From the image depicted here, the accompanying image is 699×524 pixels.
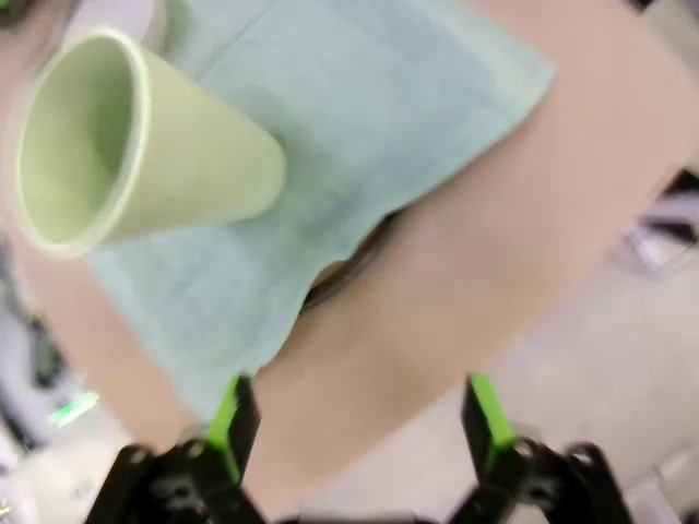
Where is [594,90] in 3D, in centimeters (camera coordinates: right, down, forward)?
(16.5, -12.4, 21.7)

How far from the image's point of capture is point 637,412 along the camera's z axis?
1063 mm

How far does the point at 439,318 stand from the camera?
260 mm

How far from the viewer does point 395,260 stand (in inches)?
10.25

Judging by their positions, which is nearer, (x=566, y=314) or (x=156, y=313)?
(x=156, y=313)

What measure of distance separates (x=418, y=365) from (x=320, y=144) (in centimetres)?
16.4

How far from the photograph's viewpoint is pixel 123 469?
0.08 meters

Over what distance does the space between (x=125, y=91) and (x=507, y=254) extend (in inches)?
9.64

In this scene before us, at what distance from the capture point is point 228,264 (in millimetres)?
276

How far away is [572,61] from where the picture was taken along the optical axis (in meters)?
0.22

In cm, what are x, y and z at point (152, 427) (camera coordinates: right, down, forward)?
(-19.6, 15.2, 33.0)

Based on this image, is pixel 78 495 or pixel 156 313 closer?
pixel 156 313

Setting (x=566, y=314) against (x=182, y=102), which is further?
(x=566, y=314)

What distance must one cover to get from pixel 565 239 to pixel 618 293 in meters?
1.06

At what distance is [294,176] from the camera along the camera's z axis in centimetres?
25.8

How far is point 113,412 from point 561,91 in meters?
0.49

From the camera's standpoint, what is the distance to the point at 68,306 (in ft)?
1.10
